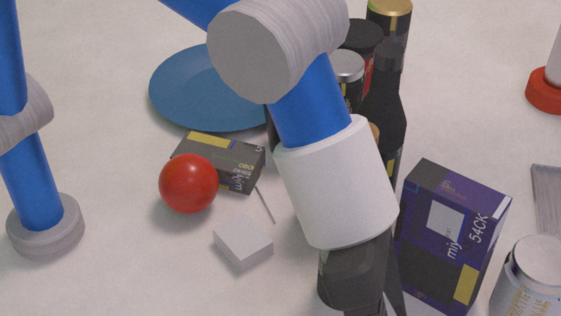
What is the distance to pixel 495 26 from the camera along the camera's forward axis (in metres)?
1.115

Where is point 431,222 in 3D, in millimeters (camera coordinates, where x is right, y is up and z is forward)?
(147, -63, 625)

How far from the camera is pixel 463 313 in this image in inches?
26.56

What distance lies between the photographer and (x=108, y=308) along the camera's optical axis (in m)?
0.699

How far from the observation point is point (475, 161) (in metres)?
0.869

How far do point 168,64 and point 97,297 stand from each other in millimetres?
417

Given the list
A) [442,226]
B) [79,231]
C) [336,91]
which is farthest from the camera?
[79,231]

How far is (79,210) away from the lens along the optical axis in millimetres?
760

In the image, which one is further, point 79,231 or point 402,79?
point 402,79

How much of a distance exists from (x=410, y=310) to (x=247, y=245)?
19.4 centimetres

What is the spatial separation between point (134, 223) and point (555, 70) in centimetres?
61.6

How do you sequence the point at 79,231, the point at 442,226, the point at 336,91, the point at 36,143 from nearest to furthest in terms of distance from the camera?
the point at 336,91, the point at 442,226, the point at 36,143, the point at 79,231

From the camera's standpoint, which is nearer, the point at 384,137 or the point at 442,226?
the point at 442,226

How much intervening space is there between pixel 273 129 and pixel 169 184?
161 millimetres

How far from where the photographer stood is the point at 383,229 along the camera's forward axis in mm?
419

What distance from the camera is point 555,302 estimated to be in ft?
2.022

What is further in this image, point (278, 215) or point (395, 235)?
point (278, 215)

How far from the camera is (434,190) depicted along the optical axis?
0.602 meters

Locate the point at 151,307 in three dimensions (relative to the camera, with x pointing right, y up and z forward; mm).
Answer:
(-140, -162, 700)

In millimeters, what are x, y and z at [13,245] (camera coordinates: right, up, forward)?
(-306, -100, 740)

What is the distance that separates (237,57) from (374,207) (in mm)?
129

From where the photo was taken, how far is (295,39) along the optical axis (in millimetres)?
380

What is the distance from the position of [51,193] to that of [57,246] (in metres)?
0.064
